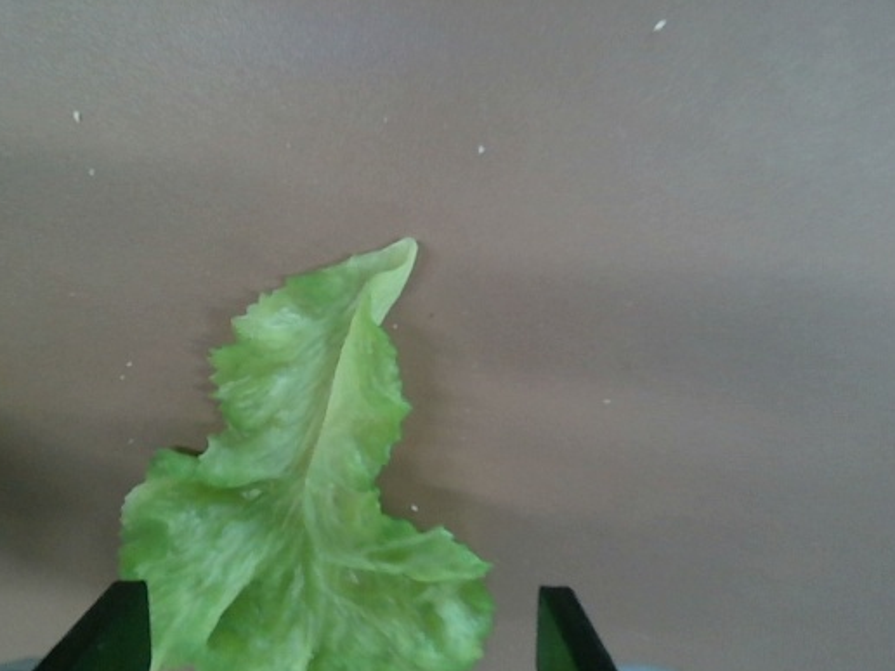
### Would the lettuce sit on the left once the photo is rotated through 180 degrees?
no

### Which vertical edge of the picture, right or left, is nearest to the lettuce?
left

